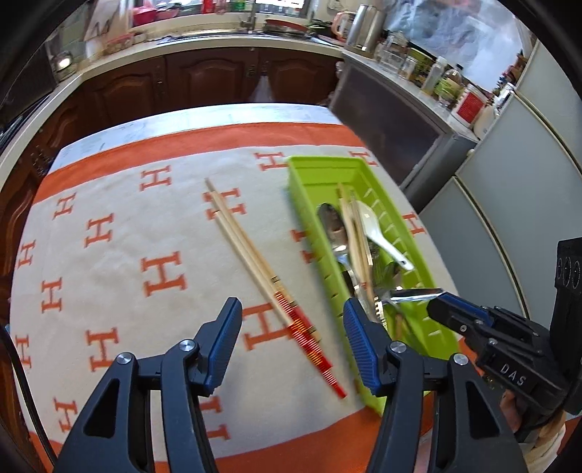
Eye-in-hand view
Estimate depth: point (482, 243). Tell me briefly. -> 43.6 cm, roughly.
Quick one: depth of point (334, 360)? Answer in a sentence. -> Point (334, 360) sits about 19.7 cm away.
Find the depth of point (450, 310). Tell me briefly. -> 13.8 cm or so.
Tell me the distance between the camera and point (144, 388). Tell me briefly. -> About 6.0 cm from the camera.
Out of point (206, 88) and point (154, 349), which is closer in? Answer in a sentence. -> It's point (154, 349).
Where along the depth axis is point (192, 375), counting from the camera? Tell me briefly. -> Maybe 6.4 cm.
